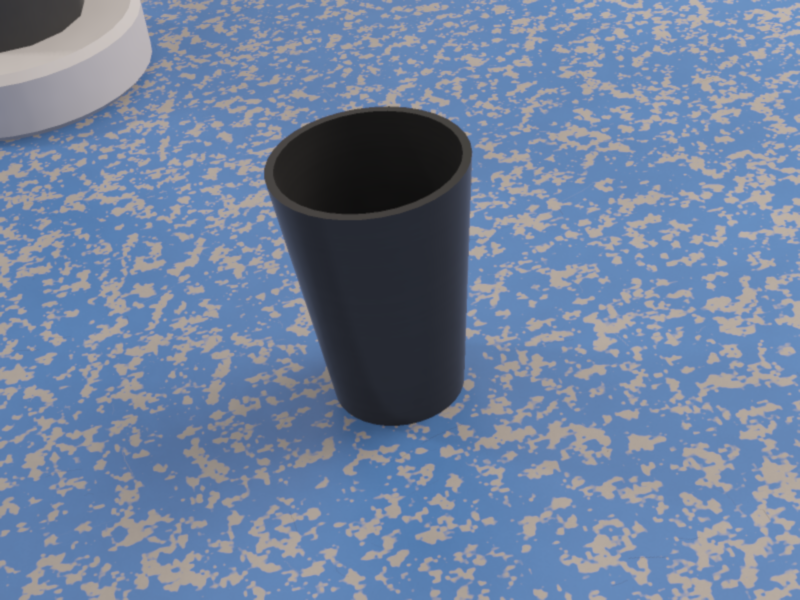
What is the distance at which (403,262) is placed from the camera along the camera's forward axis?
435 millimetres

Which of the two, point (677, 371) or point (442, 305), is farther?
point (677, 371)

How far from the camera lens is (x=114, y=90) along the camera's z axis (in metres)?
0.69

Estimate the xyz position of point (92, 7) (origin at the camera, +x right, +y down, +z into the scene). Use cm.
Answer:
(-15.7, -14.9, 70.6)

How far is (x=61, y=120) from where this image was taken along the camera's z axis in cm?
67.6

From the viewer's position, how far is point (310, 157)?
0.47 m

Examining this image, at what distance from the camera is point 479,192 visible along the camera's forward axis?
59.8cm

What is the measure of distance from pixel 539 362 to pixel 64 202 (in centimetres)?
24.6

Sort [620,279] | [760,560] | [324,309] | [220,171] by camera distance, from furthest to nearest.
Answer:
1. [220,171]
2. [620,279]
3. [324,309]
4. [760,560]

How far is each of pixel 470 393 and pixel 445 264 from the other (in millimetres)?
68

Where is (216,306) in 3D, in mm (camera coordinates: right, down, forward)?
(-73, 3, 554)

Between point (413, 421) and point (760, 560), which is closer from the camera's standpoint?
point (760, 560)

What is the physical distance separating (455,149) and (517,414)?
97mm

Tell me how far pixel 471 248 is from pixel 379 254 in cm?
14.0

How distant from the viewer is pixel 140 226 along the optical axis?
605 millimetres

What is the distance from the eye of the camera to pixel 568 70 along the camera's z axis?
67.3cm

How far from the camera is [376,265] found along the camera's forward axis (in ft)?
1.42
